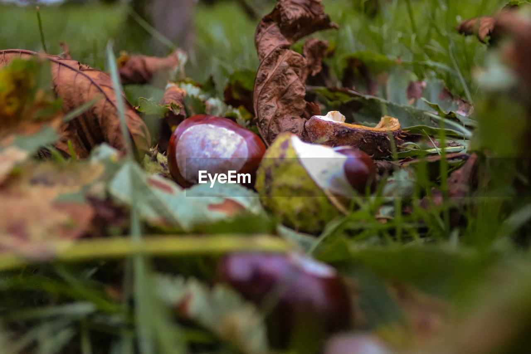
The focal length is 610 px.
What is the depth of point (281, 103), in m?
0.27
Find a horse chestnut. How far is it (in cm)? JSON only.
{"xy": [290, 294], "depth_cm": 15.9}
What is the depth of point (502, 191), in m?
0.18
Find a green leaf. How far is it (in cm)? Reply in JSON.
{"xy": [181, 200], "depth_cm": 18.8}
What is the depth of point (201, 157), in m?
0.22
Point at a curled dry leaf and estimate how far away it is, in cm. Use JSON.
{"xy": [172, 114], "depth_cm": 26.5}
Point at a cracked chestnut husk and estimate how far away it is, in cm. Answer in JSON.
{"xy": [311, 181], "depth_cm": 19.8}
